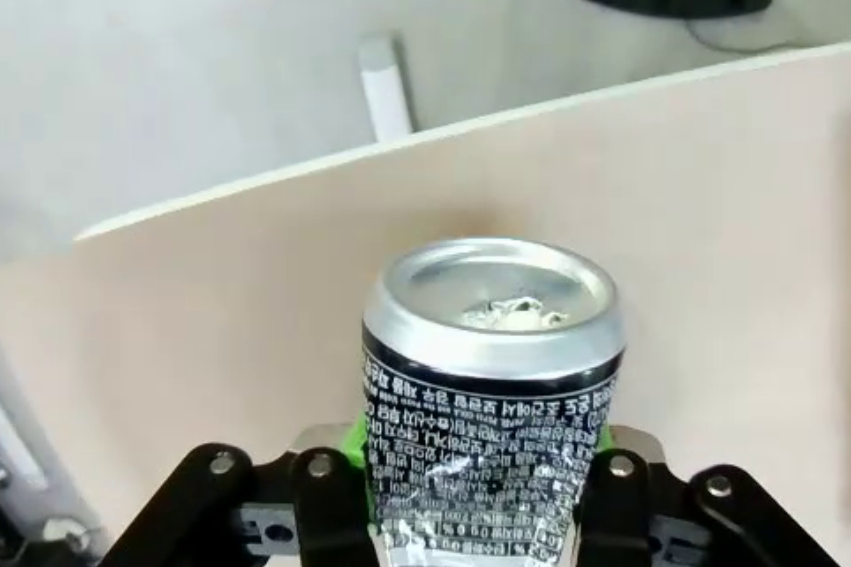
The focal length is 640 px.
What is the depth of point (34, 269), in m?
0.160
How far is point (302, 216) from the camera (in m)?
0.160
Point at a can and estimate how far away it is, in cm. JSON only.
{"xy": [493, 336], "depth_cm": 10.0}
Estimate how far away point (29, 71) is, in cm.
94.9
